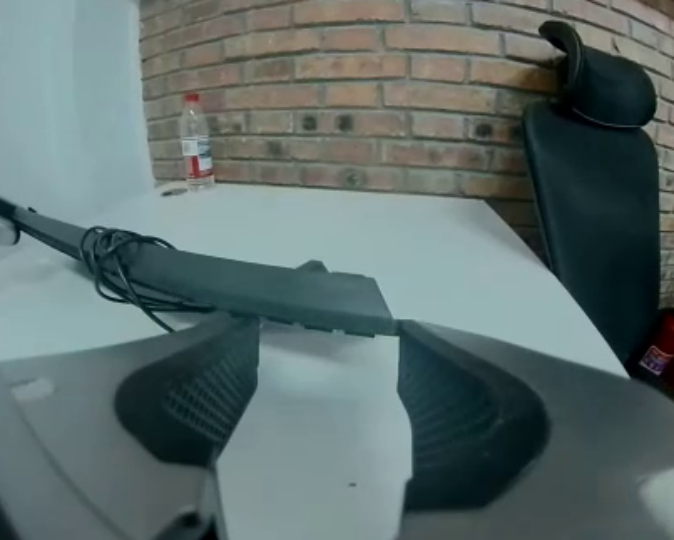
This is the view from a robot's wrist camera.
**What is the true 3D distance from point (413, 295) to point (111, 57)? Measure in inches. Leave out the unit.**
33.5

**Identify whichever of point (492, 173) and point (413, 295) lies farther from the camera.**
point (492, 173)

**Is it the case that point (393, 408) lies farther from the camera than point (184, 29)?**
no

**How much distance separates the camera from point (362, 39)? Measure in inches. Leave out the unit.**
14.0

**Can you tell me whether point (510, 9) or point (111, 57) is closer to the camera?**
point (510, 9)

**How far would I have to move to get from point (492, 173) to point (362, 39) in a straight line? Measure in inches. Leave out the unit.**
15.2

